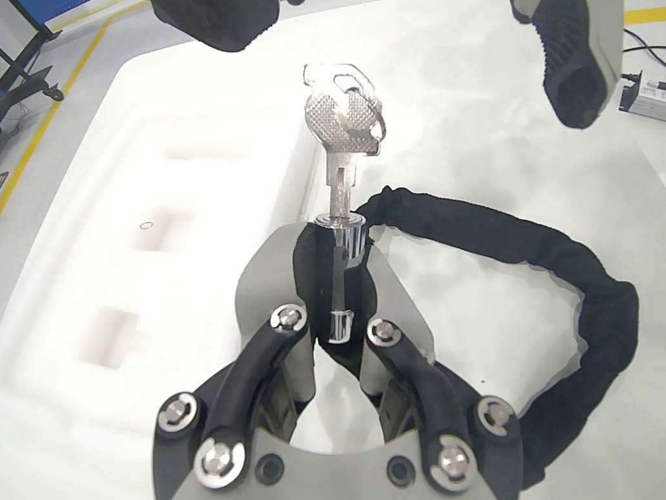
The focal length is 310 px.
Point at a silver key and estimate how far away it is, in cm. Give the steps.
Location: (343, 110)
Edges: (321, 142), (385, 132)
Span in pixels = sqrt((385 - 321)**2 + (142 - 132)**2) = 65 px
Physical span ~ 2.0 cm
Distance from the camera = focal length * physical span / span in pixels = 310 * 2.0 / 65 = 9.5 cm
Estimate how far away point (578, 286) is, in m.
0.19
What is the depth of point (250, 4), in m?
0.11
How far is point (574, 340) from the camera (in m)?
0.19
